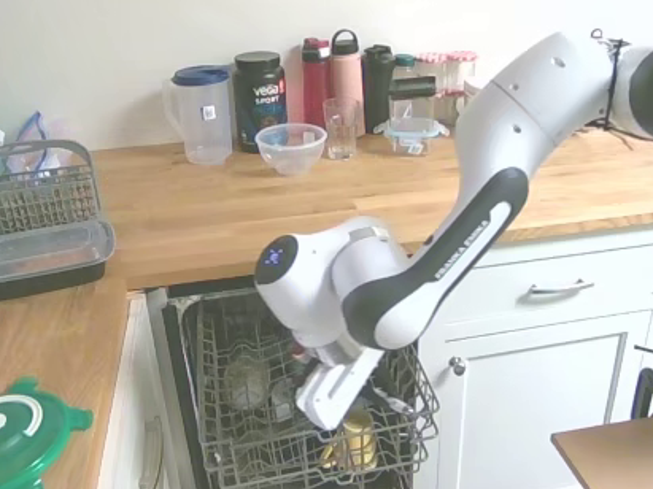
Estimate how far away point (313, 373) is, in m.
0.831
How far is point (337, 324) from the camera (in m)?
0.796
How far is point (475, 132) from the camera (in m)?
0.713
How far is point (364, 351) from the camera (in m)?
0.875
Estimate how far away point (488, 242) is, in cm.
69.7
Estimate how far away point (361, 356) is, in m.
0.872
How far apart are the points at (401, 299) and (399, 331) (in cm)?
3.7
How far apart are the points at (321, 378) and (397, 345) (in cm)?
16.6
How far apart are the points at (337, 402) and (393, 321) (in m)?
0.225
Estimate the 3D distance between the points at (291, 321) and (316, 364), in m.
0.094
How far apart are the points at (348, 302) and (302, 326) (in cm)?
9.3
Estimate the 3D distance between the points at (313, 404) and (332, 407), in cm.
3.8
